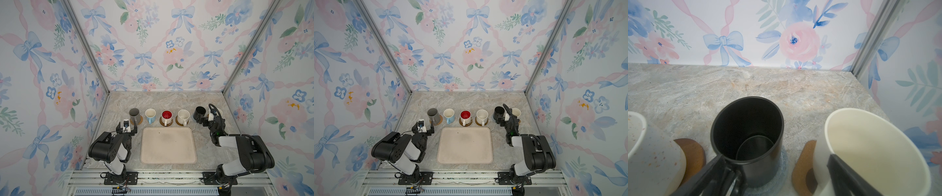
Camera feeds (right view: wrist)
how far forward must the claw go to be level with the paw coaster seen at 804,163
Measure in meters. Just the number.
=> 0.058
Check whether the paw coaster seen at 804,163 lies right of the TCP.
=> yes
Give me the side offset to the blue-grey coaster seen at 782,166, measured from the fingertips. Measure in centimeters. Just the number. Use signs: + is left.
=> -1.2
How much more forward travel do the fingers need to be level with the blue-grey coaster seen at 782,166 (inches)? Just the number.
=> 2.1
